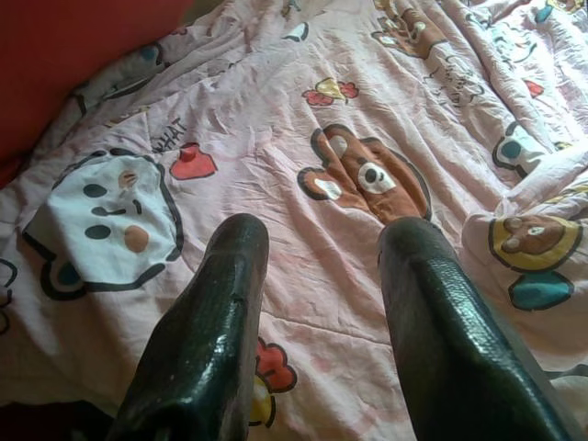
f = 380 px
Q1. Quick one: the spot at pixel (398,142) nearer the lens than the spot at pixel (306,251)? Return a boolean.
A1. false

Q2. Depth estimate for the spot at pixel (24,218), please.
A2. 42.6 cm

Q3. How far back from the lens is the spot at pixel (462,310)?
A3. 6.0 cm

